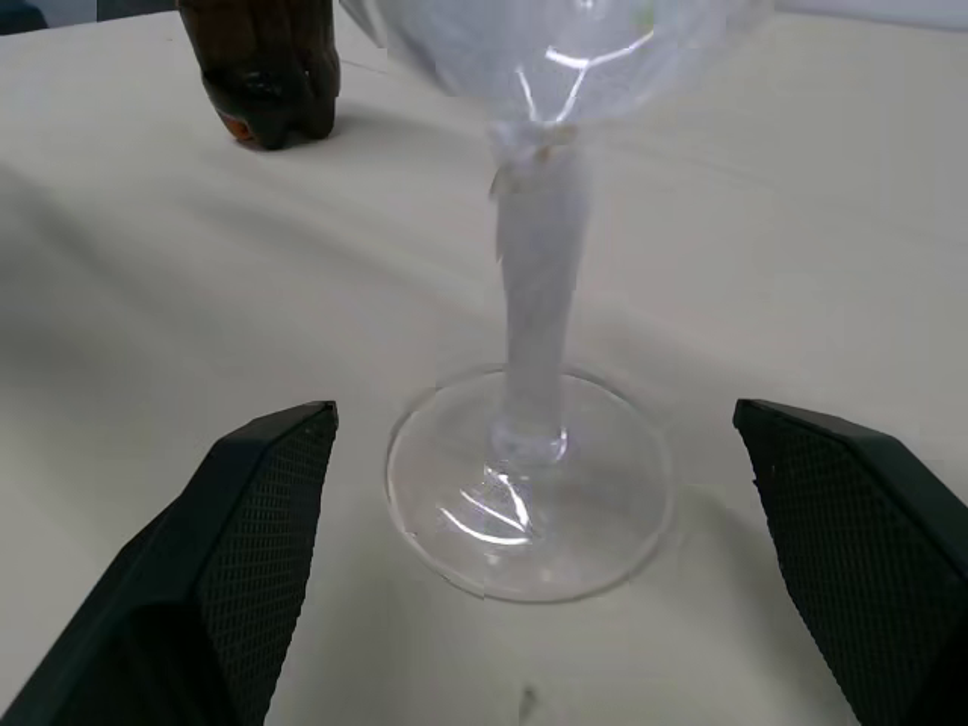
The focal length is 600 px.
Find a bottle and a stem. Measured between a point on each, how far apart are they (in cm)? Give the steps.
Bottle: at (266, 56), depth ≈ 28.6 cm
Stem: at (542, 204), depth ≈ 7.8 cm
Offset in the image plane ≈ 16.3 cm
Depth offset = 28.6 - 7.8 = 20.8 cm
Straight-line distance = √(offset in the image plane² + depth offset²) = √(16.3² + 20.8²) = 26.4 cm
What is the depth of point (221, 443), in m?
0.074
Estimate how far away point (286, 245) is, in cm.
24.6
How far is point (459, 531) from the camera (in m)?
0.137
